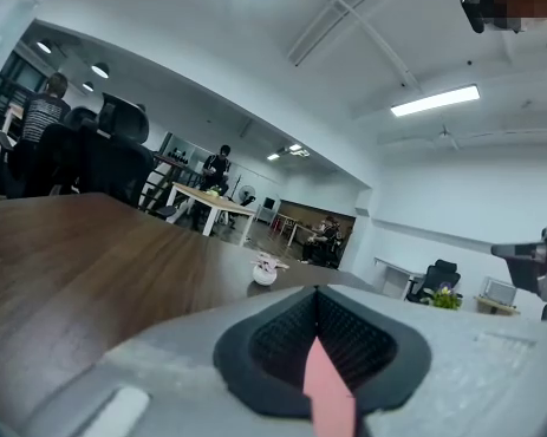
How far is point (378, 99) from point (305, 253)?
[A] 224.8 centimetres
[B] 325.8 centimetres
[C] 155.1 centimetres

[B] 325.8 centimetres

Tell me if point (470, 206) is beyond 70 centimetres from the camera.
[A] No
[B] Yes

[B] Yes

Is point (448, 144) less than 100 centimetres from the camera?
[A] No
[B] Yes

[A] No

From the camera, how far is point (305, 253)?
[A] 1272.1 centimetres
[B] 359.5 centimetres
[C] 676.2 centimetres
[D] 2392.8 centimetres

[B] 359.5 centimetres

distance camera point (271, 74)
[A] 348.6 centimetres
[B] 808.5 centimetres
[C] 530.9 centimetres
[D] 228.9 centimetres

[D] 228.9 centimetres

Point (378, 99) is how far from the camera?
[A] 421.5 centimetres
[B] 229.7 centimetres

[B] 229.7 centimetres

